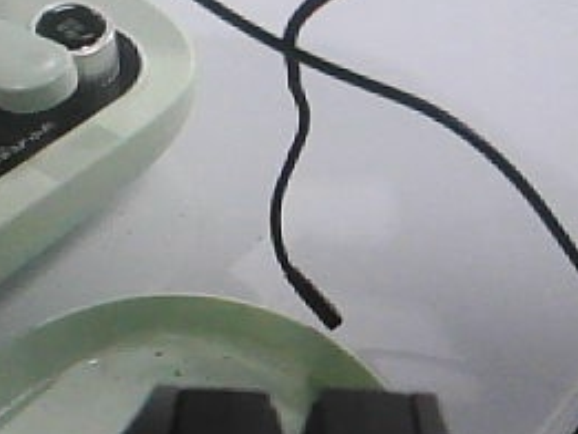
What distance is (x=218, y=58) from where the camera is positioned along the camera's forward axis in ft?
1.722

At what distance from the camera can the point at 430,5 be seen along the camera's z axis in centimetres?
55.9

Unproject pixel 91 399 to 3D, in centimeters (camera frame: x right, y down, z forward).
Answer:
(-7.2, 6.7, 39.7)

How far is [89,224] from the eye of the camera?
456 millimetres

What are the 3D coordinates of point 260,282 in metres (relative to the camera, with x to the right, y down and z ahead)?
(-0.012, 0.027, 0.444)

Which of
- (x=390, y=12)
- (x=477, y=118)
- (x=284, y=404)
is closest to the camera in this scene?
(x=284, y=404)

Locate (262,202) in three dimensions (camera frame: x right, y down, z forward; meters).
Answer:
(-0.012, -0.006, 0.471)

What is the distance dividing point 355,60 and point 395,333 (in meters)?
0.156

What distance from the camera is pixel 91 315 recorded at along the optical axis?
0.402 meters

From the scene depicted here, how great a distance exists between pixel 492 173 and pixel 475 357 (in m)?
0.099

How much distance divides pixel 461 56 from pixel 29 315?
0.812 ft

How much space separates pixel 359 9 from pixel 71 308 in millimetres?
225

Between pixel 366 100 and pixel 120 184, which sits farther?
pixel 366 100

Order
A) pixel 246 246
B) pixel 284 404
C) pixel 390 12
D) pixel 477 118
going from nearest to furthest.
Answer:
pixel 284 404, pixel 246 246, pixel 477 118, pixel 390 12

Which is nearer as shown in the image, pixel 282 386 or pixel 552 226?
pixel 282 386

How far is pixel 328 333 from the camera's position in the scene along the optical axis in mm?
430

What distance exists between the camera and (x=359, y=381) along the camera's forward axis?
1.299 feet

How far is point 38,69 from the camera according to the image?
0.366 metres

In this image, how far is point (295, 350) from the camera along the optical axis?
406mm

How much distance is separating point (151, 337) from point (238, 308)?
3.5 cm

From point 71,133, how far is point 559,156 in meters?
0.226

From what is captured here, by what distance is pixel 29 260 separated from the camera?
0.411 metres

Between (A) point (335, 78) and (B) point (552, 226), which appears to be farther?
(A) point (335, 78)
